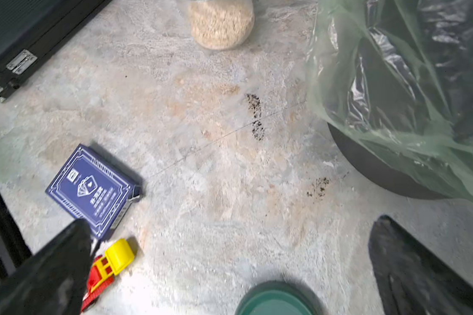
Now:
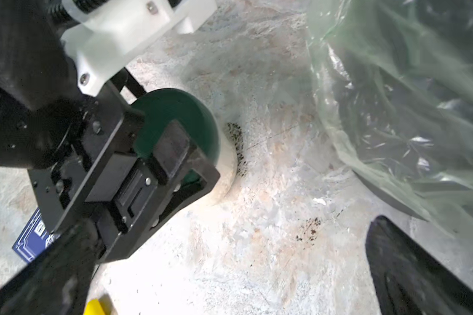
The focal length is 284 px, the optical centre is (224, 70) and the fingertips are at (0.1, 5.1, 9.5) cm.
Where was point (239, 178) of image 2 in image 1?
[256, 142]
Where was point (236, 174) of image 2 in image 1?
[254, 138]
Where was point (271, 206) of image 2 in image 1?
[285, 166]
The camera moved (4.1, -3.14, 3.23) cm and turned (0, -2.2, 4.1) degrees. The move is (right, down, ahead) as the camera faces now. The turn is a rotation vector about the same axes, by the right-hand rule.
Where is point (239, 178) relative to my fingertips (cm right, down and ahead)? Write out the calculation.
Match in image 1: (256, 142)
Lens distortion: small
Without the rotation = (256, 142) rotated by (0, 2.2, -4.1) degrees = (272, 140)
Parallax in y = 140 - 178 = -38 px
Pixels from centre = 140 - 70 = 70 px
Depth = (focal length * move down - pixels from centre * move ahead) / parallax = (284 * (-3.14) - 70 * 3.23) / (-38) = (-891.76 - 226.1) / (-38) = -1117.86 / (-38) = 29.4 cm
Right of the camera ~ 1.5 cm
Down from the camera ~ 10.5 cm
From the fingertips = (right, down, depth) - fingertips = (1.5, 10.5, 29.4) - (0.1, 5.1, 9.5) = (1.4, 5.4, 19.9) cm
Between the fingers? no
